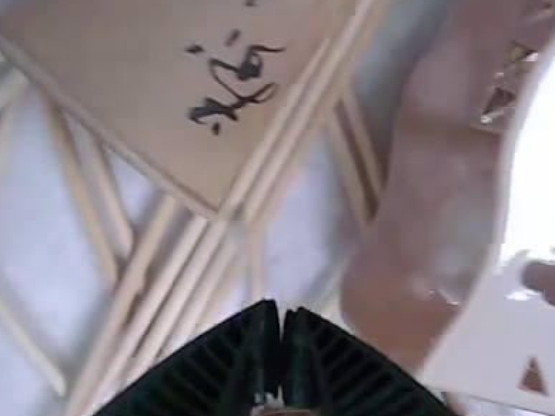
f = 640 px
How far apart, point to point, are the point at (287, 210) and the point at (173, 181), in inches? 2.9 in
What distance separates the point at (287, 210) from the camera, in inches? 9.0 in
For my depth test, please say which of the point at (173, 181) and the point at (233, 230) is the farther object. the point at (233, 230)
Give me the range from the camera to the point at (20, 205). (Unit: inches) 8.7 in
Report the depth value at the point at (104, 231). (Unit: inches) 8.7 in
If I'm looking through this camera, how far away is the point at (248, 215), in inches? 8.9 in
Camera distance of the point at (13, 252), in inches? 8.8 in
